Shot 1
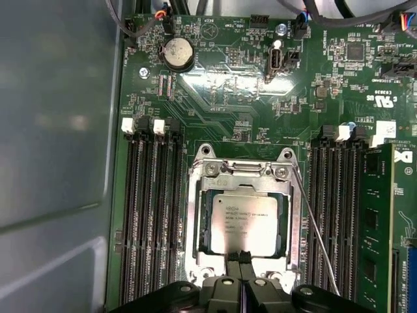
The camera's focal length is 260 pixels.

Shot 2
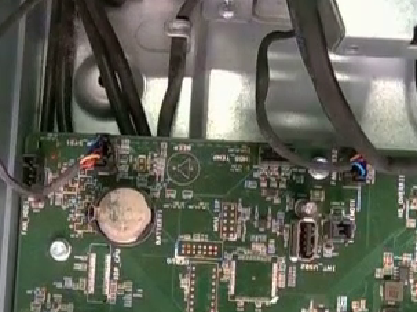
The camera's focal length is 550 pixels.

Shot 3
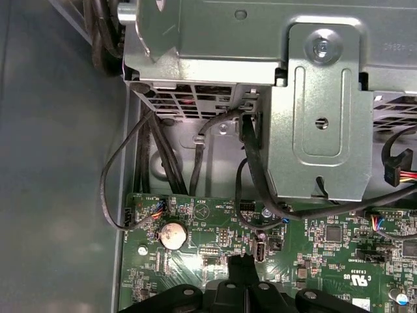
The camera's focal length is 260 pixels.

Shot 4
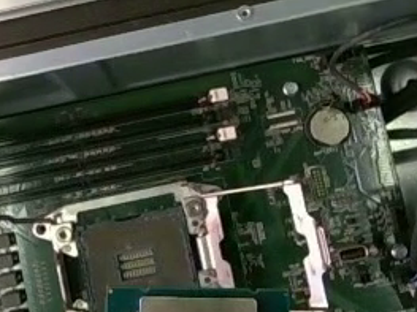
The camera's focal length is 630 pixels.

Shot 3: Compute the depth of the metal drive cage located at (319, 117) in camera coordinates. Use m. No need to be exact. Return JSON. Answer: {"value_m": 0.12}
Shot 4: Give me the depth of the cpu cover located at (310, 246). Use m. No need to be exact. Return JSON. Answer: {"value_m": 0.30}
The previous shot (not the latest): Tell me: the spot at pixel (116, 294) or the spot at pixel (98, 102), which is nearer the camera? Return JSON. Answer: {"value": "spot at pixel (98, 102)"}
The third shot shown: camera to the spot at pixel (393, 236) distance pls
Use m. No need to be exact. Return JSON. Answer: {"value_m": 0.19}
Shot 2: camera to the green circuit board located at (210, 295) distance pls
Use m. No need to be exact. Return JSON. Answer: {"value_m": 0.20}
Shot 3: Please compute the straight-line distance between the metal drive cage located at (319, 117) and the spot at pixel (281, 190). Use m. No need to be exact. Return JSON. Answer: {"value_m": 0.04}
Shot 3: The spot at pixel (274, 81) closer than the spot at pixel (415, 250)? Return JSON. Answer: {"value": true}
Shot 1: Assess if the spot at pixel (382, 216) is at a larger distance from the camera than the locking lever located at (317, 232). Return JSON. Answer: {"value": false}
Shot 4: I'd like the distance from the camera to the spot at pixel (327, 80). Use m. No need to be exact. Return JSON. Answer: {"value_m": 0.35}
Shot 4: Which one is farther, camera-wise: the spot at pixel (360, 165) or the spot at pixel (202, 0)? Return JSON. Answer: {"value": "spot at pixel (360, 165)"}
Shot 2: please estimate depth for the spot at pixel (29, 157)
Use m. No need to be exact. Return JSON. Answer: {"value_m": 0.20}
